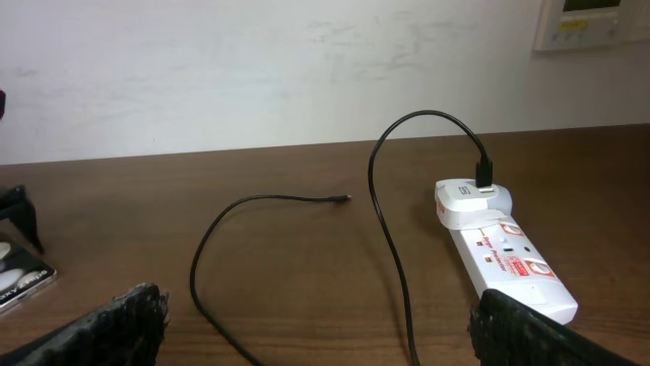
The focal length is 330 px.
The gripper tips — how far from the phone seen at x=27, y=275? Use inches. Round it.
about 17 inches
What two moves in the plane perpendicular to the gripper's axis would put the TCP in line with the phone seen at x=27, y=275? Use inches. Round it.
13 inches left, 7 inches down
